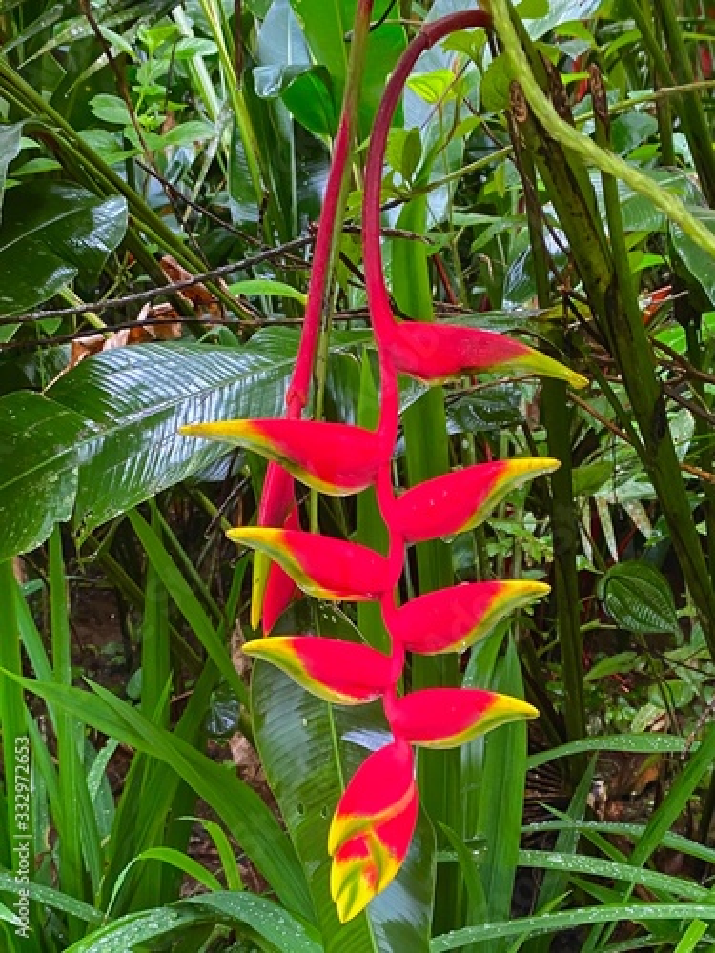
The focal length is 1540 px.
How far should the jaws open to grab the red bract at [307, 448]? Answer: 1.3 in
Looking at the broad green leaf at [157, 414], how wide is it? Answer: 4.7 in
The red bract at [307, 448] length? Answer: 4.3 in
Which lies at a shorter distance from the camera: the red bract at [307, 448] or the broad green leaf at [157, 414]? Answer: the red bract
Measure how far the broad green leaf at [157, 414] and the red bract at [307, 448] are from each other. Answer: 19.3 in
